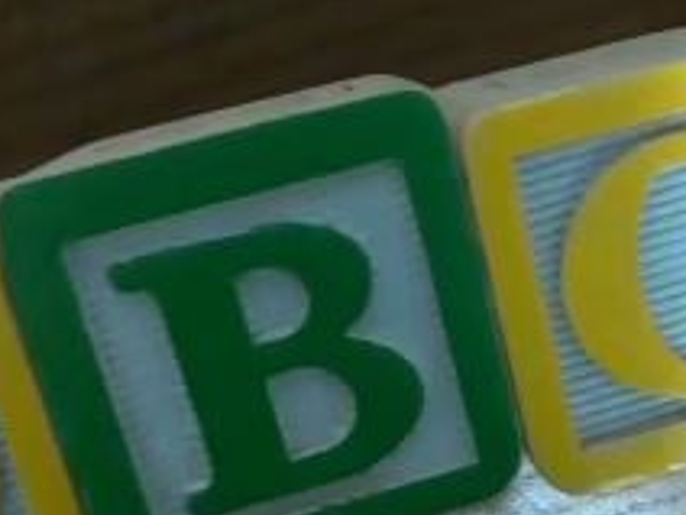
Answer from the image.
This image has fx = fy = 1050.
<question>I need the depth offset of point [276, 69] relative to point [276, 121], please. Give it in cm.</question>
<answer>2.9</answer>
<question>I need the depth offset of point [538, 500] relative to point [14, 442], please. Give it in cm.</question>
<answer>3.6</answer>
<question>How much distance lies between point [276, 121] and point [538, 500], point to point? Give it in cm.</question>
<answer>5.7</answer>
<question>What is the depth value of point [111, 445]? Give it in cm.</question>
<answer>7.3</answer>
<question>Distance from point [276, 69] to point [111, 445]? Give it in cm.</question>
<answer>4.1</answer>
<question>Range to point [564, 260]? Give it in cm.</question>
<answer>7.3</answer>
